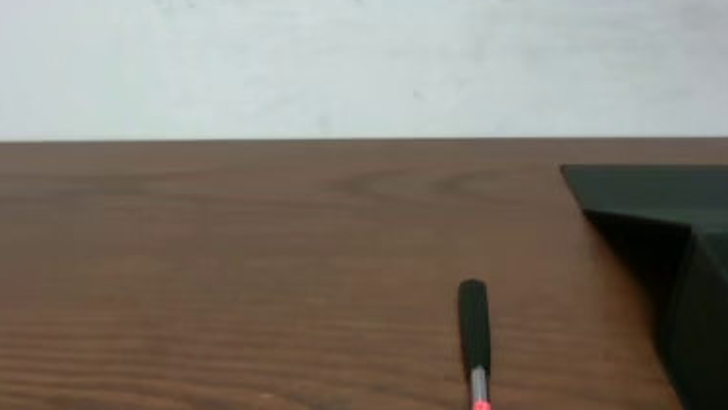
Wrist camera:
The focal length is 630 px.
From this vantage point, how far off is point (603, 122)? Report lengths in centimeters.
58.6 cm, roughly.
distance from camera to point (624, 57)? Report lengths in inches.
The depth is 21.8 in.
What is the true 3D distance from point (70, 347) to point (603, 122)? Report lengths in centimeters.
Best guess: 48.0 cm.
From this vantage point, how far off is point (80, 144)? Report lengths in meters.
0.631 m from the camera.
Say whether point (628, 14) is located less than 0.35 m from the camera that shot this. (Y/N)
N
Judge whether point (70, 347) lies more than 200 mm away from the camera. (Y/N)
Y
